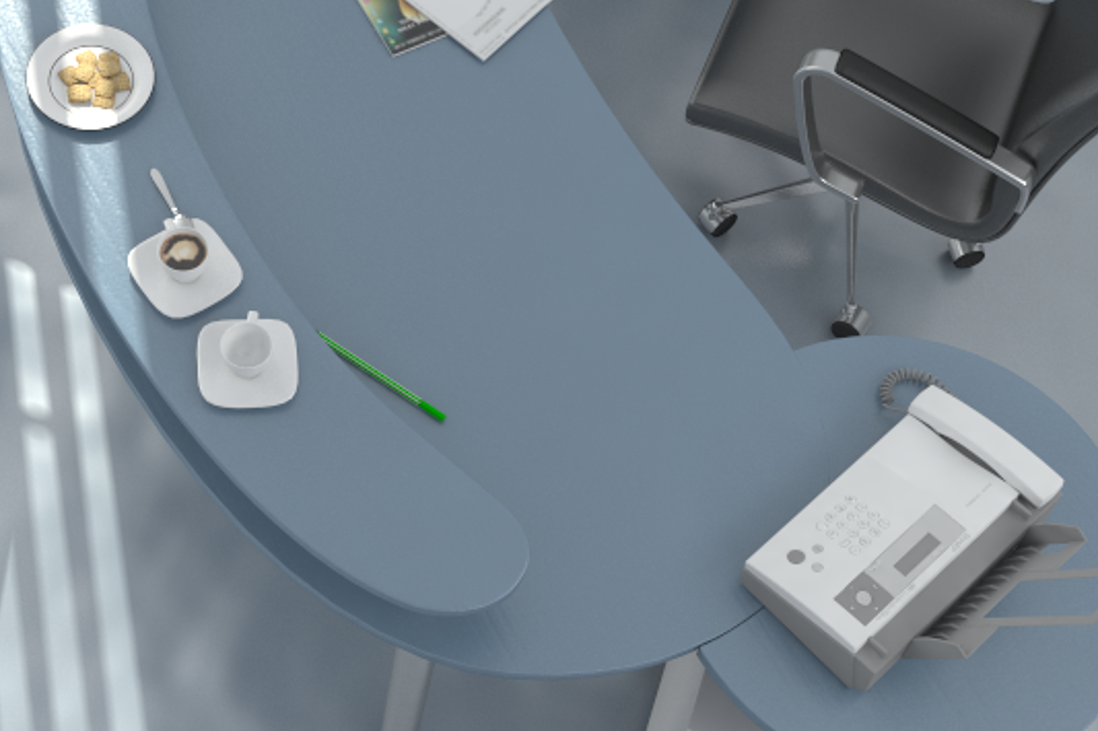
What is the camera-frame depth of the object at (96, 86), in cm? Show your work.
Edge pixels: (26, 76), (154, 76)
True size across the line of sight ~ 16.2 cm
Size in the image = 154 - 26 = 128 px
Focal length ~ 1830 px
Distance from the camera = focal length * true size / size in the image = 1830 * 16.2 / 128 = 231.6 cm
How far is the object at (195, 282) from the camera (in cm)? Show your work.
Edge pixels: (168, 218), (227, 296)
True size across the line of sight ~ 11.9 cm
Size in the image = sqrt((227 - 168)**2 + (296 - 218)**2) = 98 px
Distance from the camera = focal length * true size / size in the image = 1830 * 11.9 / 98 = 222.2 cm
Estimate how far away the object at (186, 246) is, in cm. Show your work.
Edge pixels: (184, 217), (184, 283)
True size across the line of sight ~ 7.9 cm
Size in the image = 283 - 217 = 66 px
Distance from the camera = focal length * true size / size in the image = 1830 * 7.9 / 66 = 219.0 cm
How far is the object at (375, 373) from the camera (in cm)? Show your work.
Edge pixels: (320, 337), (445, 419)
True size across the line of sight ~ 19.3 cm
Size in the image = sqrt((445 - 320)**2 + (419 - 337)**2) = 149 px
Distance from the camera = focal length * true size / size in the image = 1830 * 19.3 / 149 = 237.0 cm
